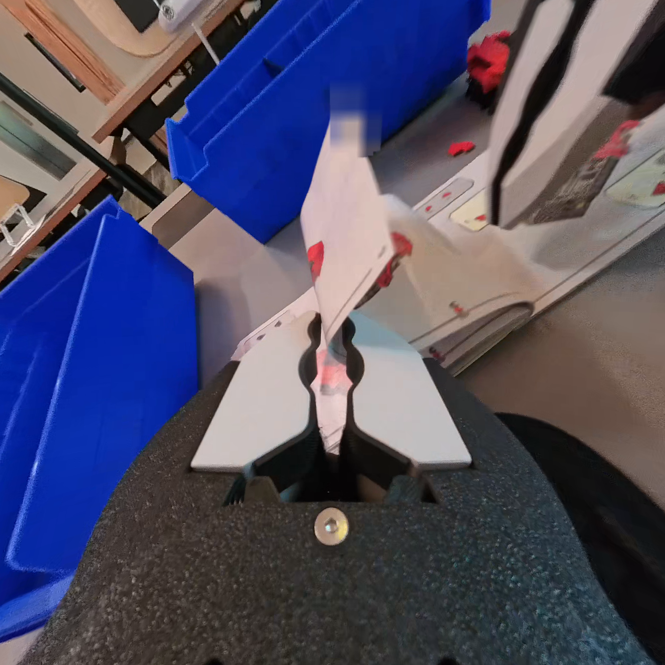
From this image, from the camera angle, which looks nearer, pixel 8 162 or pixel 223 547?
pixel 223 547

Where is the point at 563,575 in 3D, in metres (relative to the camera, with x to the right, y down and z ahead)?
(0.039, 0.041, 0.047)

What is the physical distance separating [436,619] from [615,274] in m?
0.181

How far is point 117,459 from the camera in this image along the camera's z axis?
0.511 feet

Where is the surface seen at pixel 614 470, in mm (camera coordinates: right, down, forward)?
(107, 52, 105)

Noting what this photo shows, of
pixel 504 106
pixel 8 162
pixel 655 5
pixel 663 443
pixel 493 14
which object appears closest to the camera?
pixel 655 5

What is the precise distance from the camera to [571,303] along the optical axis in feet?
0.481

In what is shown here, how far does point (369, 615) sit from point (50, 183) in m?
5.731

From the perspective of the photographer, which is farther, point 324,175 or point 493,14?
point 493,14

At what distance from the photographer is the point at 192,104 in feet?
1.144

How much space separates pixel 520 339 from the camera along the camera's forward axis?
0.151 m

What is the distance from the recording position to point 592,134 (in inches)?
4.13

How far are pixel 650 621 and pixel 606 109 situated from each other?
16.6 cm

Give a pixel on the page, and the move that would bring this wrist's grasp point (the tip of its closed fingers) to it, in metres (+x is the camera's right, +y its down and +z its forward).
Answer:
(345,230), offset (0.005, -0.029, -0.041)

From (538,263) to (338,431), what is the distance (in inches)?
6.06

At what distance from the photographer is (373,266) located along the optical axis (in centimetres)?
8.7

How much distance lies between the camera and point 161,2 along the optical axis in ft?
1.067

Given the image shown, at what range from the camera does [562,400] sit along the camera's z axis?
0.429 feet

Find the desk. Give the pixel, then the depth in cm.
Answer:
(509, 267), 16.8 cm
